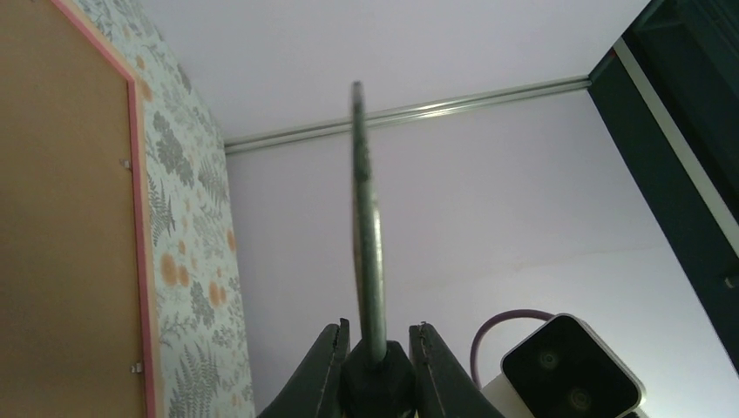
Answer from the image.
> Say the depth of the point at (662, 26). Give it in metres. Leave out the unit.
1.765
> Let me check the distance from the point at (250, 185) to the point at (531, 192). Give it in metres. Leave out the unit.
0.641
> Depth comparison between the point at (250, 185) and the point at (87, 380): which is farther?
point at (250, 185)
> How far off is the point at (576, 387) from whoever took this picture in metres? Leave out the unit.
0.154
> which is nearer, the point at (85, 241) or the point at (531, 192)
point at (85, 241)
